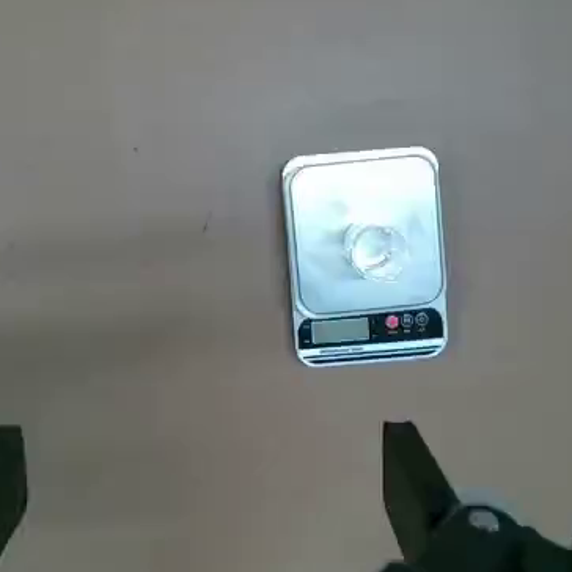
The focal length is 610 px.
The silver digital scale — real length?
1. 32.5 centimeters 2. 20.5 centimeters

2. 20.5 centimeters

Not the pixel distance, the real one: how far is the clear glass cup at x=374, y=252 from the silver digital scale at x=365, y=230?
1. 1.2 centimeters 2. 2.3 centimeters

2. 2.3 centimeters

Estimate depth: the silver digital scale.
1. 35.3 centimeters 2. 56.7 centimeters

2. 56.7 centimeters

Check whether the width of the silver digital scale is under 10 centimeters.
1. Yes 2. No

2. No

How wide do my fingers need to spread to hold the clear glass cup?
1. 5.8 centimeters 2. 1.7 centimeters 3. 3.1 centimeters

1. 5.8 centimeters

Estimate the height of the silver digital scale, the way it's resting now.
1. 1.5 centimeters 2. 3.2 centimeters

2. 3.2 centimeters

